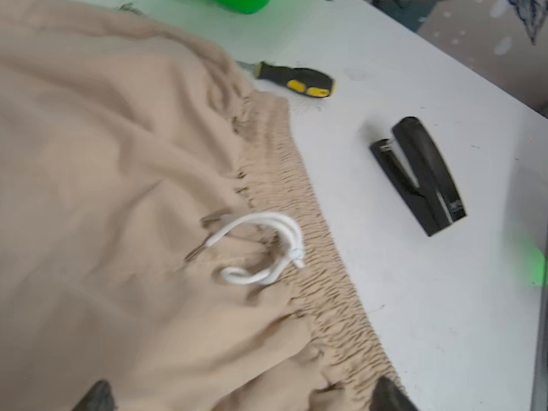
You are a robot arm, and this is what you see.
If this photo were flipped upside down, would the screwdriver at (x=299, y=79) appear above the white drawstring at (x=269, y=219)?
no
A scan reads the image's pixels row by row starting from the top. Which does it reach first, the white drawstring at (x=269, y=219) or the screwdriver at (x=299, y=79)?
the screwdriver
